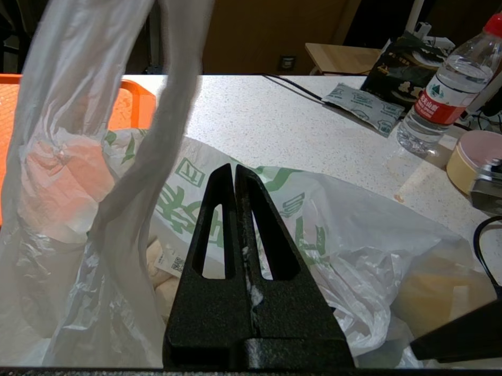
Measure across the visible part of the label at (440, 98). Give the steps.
Actual span: about 6.3 cm
Edges: (424, 89), (461, 112)
Span in pixels = sqrt((461 - 424)^2 + (112 - 89)^2) = 44 px
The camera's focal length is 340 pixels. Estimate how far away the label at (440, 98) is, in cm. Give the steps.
Depth = focal length * actual span / span in pixels = 340 * 6.3 / 44 = 48.7 cm
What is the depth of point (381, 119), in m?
0.618
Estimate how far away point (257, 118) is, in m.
0.595
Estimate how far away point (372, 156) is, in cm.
56.3
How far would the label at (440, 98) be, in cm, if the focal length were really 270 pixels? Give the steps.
Depth = focal length * actual span / span in pixels = 270 * 6.3 / 44 = 38.7 cm
